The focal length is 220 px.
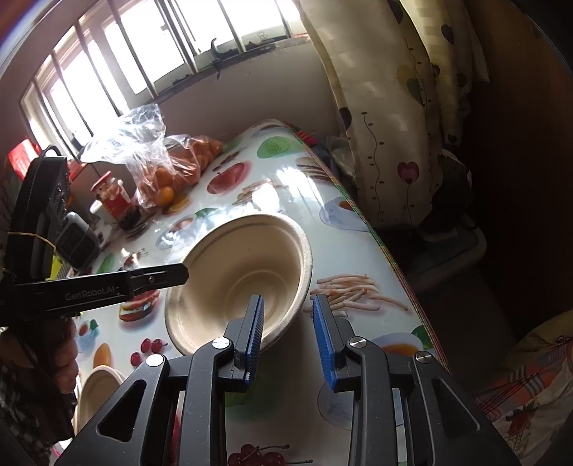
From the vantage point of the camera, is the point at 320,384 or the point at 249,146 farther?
the point at 249,146

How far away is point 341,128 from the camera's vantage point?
589 millimetres

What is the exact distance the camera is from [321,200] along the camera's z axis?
0.807 feet

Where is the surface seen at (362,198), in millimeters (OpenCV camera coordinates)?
(151, -89, 407)

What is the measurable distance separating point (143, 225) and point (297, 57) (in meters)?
0.571

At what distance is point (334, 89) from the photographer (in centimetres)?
31.8

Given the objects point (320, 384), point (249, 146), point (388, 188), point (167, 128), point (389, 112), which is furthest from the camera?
point (167, 128)

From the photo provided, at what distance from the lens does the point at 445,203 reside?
0.436 metres

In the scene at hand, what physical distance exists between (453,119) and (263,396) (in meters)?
0.798

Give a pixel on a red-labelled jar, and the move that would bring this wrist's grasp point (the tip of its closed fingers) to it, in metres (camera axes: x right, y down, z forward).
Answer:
[113, 197], offset (-0.374, -0.137, 0.232)

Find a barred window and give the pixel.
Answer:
[142, 57]

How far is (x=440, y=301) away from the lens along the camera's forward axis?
0.479 meters

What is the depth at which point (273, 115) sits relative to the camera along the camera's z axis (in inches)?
21.49

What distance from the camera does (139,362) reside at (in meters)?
0.186

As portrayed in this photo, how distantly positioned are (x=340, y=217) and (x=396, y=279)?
8.8 cm

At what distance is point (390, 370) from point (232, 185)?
34.9 centimetres

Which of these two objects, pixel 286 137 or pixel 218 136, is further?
pixel 218 136

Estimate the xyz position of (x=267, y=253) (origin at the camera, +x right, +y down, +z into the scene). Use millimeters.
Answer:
(-16, 8, 196)

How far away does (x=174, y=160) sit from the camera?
391 millimetres
